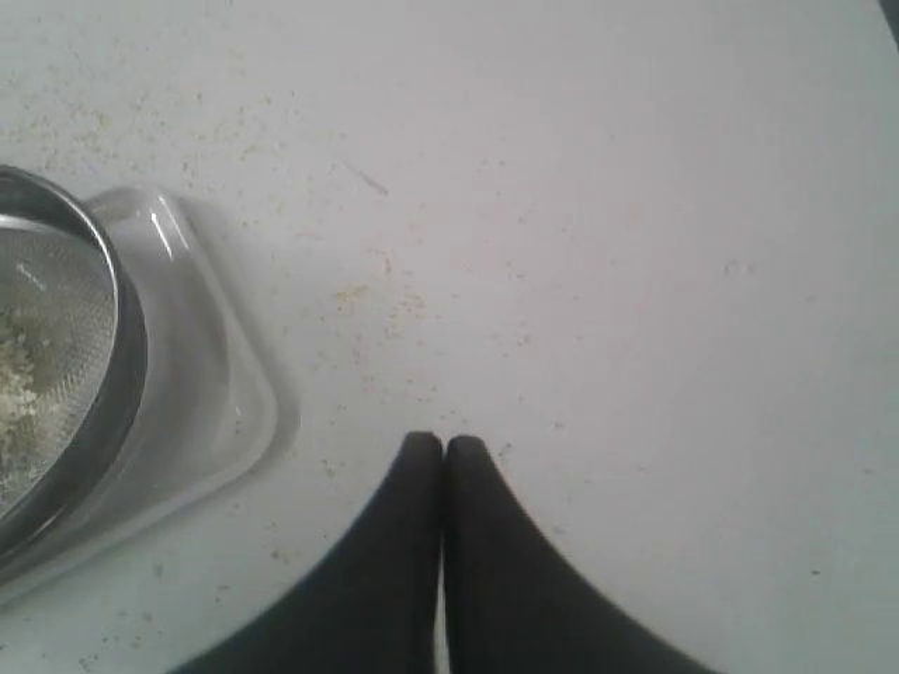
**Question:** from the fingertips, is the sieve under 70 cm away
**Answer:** Yes.

